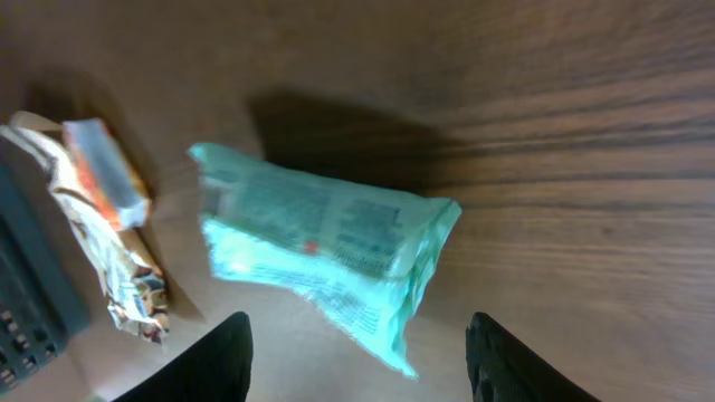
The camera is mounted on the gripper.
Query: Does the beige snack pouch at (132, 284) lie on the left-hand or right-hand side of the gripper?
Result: Left.
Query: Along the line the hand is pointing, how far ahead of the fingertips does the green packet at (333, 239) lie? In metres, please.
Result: About 0.042 m.
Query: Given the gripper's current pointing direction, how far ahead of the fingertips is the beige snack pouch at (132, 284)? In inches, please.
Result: About 7.0 in.
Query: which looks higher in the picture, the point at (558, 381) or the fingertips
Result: The fingertips.
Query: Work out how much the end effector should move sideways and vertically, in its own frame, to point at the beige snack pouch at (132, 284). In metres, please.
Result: Left 0.193 m / down 0.124 m.
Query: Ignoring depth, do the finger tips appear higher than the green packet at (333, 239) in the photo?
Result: No.
